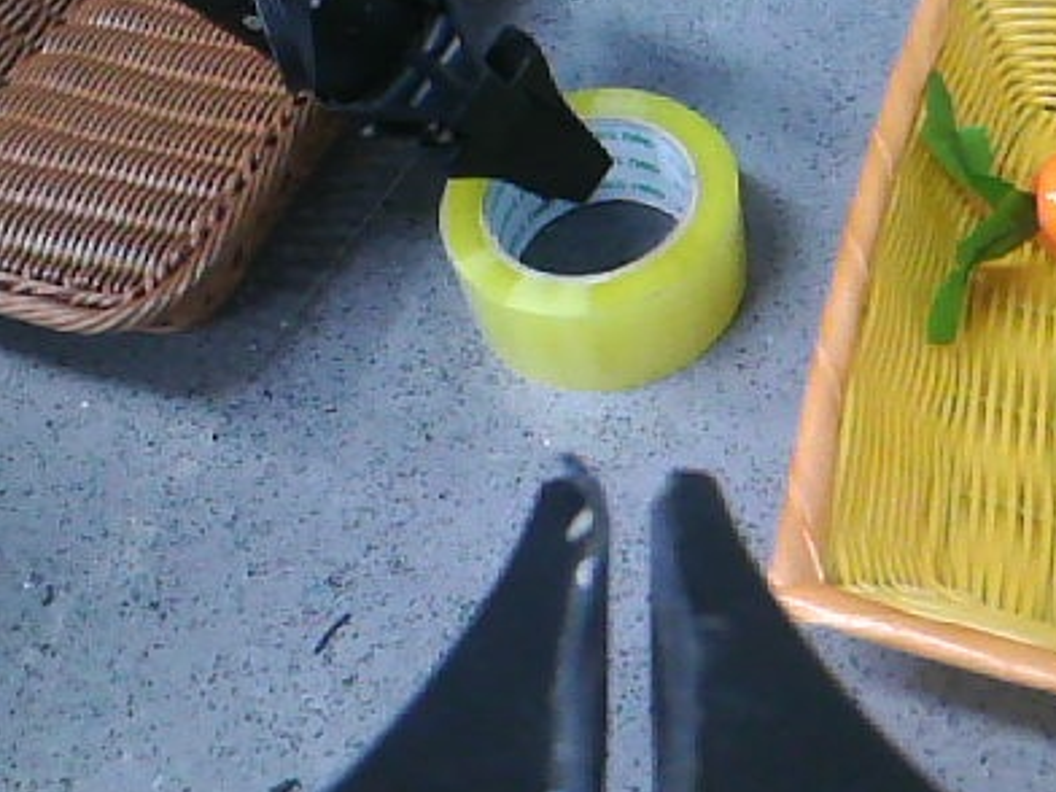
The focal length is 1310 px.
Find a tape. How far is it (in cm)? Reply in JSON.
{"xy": [620, 327], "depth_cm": 45.6}
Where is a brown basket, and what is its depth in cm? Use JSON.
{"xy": [36, 144], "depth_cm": 59.4}
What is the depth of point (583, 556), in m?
0.097
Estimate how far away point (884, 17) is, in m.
0.583
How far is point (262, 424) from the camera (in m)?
0.493
